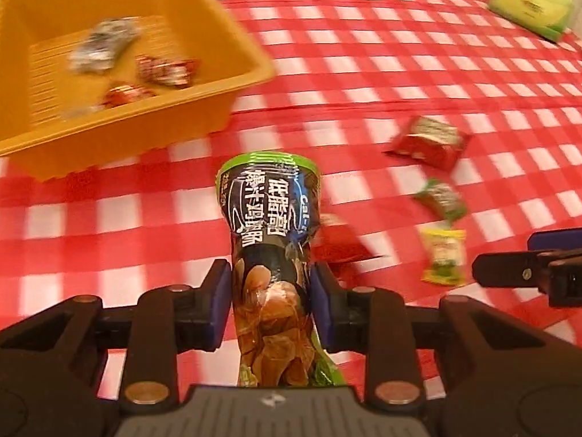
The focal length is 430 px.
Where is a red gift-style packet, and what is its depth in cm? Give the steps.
Location: (428, 140)
Endpoints: (422, 161), (436, 119)
Size in pixels = √((436 - 422)² + (161 - 119)²) = 44 px
Real size ≈ 3.6 cm
Depth = focal length · real size / size in pixels = 430 · 3.6 / 44 = 35.2 cm
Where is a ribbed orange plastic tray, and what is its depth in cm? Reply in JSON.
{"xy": [27, 112], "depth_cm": 33.6}
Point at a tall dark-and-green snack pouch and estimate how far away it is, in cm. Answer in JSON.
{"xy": [266, 192], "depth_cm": 16.8}
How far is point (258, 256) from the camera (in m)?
0.146
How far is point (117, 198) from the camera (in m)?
0.293
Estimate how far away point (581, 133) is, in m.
0.415
